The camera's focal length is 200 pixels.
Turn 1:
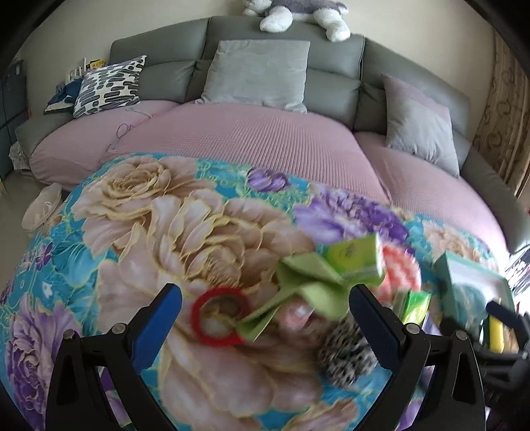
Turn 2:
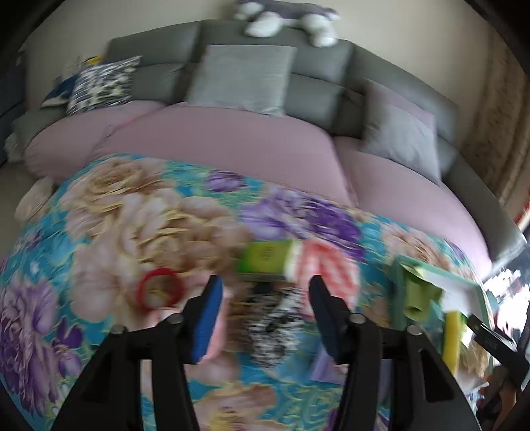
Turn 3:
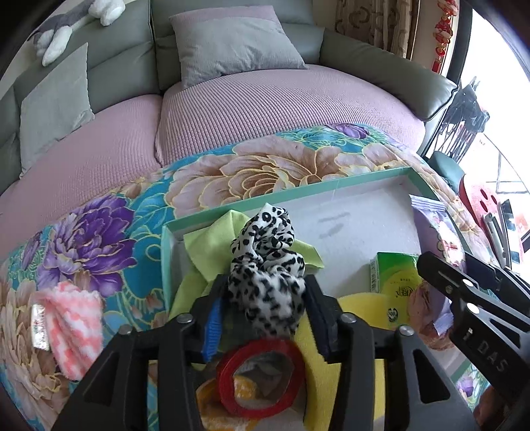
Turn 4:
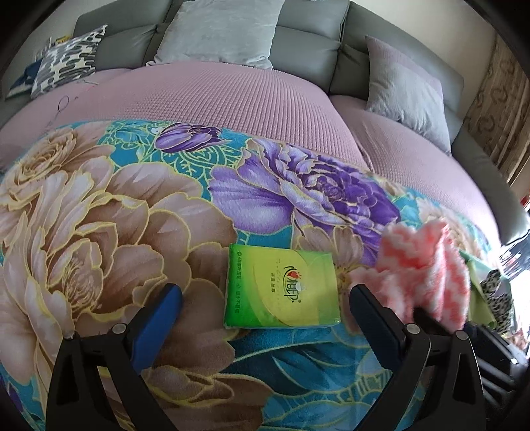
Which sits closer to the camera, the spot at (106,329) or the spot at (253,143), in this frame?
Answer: That would be the spot at (106,329).
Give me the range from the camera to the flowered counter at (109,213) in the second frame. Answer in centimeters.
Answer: The flowered counter at (109,213) in the second frame sits about 24 cm away.
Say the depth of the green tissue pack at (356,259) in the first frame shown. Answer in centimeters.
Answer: 18 cm.
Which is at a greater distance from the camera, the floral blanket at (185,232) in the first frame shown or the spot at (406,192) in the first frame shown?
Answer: I think the spot at (406,192) in the first frame shown.
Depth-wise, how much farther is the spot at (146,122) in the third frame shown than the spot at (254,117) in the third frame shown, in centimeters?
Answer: Close to 6 cm.
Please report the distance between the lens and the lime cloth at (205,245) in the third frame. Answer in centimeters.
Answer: 14 cm from the camera.
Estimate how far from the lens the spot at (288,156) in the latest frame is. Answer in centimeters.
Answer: Roughly 21 cm.
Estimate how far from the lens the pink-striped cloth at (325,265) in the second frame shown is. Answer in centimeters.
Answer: It's 21 cm away.
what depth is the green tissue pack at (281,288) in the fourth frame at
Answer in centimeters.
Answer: About 10 cm.
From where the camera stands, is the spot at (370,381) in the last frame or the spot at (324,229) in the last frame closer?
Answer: The spot at (370,381) in the last frame.
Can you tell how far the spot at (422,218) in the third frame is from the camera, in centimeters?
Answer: Its depth is about 11 cm.
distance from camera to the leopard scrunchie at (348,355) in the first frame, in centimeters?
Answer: It's about 12 cm away.
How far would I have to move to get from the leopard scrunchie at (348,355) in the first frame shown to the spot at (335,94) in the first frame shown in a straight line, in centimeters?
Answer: About 87 cm, straight-line.
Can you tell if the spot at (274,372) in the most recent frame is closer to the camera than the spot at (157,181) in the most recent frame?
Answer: Yes.
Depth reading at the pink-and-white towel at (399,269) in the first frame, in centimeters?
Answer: I'd estimate 18 cm.
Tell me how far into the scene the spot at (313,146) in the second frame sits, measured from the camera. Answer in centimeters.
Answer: Somewhere near 54 cm.
